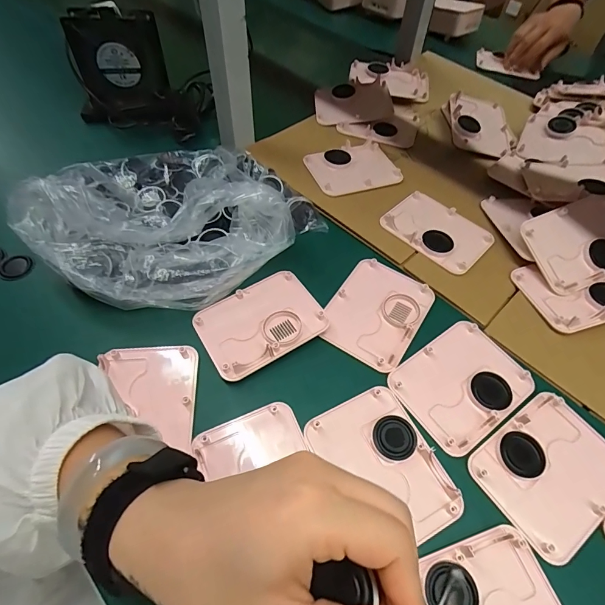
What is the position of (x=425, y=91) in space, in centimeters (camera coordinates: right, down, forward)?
(21.9, -37.5, 67.6)

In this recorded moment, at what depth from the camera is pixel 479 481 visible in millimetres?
332

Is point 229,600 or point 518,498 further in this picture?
point 518,498

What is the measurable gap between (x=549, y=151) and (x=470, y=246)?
9.68 inches

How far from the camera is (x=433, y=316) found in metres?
0.422

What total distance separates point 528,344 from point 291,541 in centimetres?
36.5

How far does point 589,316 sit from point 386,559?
0.401 meters

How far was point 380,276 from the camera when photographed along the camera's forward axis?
1.488 ft

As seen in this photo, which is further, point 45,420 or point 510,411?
point 510,411

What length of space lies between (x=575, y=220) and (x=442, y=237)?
0.508ft

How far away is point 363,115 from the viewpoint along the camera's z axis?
61.5 centimetres

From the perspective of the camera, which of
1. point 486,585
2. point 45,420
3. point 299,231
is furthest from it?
point 299,231

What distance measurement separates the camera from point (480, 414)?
360 millimetres

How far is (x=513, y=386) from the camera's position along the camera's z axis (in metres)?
0.376

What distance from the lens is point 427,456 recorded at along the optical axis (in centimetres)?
33.4

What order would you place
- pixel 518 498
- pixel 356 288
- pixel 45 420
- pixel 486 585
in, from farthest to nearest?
pixel 356 288, pixel 518 498, pixel 486 585, pixel 45 420

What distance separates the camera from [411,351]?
39.8 centimetres

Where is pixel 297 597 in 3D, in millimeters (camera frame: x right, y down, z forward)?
(-2, 113, 146)

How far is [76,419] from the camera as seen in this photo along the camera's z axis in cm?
24.7

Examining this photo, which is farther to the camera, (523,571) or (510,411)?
(510,411)

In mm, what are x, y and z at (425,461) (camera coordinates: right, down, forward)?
(108, 140, 334)

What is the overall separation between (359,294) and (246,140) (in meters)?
0.375

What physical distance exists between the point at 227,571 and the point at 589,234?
51.5cm
